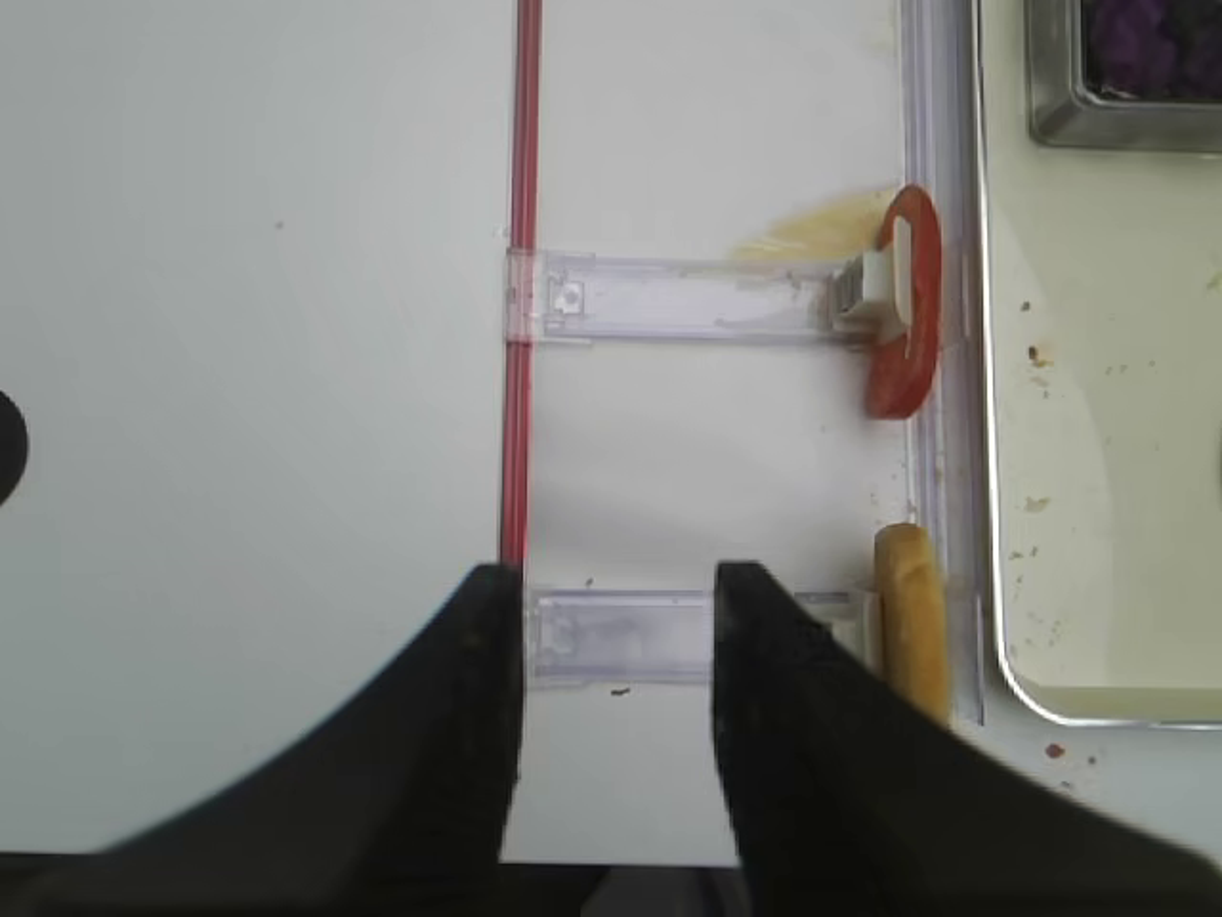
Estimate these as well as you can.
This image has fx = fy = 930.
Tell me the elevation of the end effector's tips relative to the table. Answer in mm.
To bring its tips level with the table, the hand must descend 252 mm.

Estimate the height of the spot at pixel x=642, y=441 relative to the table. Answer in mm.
Measured up from the table, the spot at pixel x=642, y=441 is at 0 mm.

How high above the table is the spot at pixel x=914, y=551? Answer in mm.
The spot at pixel x=914, y=551 is 79 mm above the table.

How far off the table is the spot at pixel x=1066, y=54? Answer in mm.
The spot at pixel x=1066, y=54 is 33 mm above the table.

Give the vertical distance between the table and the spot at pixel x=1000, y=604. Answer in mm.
Relative to the table, the height of the spot at pixel x=1000, y=604 is 15 mm.

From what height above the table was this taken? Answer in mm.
The lens's height over the table is 375 mm.

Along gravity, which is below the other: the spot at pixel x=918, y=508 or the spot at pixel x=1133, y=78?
Of the spot at pixel x=918, y=508 and the spot at pixel x=1133, y=78, the spot at pixel x=918, y=508 is lower.

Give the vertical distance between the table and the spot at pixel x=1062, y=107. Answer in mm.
Relative to the table, the height of the spot at pixel x=1062, y=107 is 26 mm.

